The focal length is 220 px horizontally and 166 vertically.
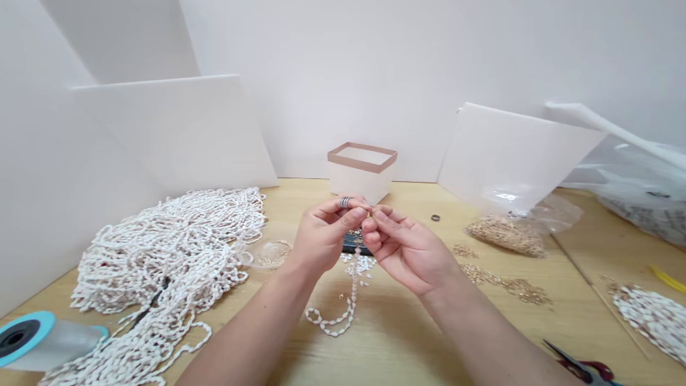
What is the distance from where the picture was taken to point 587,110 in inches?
12.12

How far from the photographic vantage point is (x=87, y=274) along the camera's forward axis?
356 mm

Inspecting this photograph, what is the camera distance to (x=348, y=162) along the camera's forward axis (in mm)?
513

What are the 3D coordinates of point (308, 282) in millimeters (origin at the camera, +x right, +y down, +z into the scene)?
(-41, 135, 260)

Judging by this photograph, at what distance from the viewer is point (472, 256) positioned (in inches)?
18.47

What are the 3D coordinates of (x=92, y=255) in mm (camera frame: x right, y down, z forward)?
(-428, 142, 360)

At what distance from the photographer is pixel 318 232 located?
253 mm

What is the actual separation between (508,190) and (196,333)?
64.2cm

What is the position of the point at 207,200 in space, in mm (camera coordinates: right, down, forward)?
(-348, 26, 550)

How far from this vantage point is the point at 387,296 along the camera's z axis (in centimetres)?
39.5

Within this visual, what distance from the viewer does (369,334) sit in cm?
34.9

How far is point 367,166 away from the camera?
0.496 m

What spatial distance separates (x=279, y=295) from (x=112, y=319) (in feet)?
1.179

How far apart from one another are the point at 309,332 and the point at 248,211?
34.5 centimetres

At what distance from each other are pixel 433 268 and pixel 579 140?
14.90 inches

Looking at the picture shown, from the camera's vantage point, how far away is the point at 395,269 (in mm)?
251

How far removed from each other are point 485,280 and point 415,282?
0.885 feet

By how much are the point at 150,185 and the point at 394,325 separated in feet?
2.190
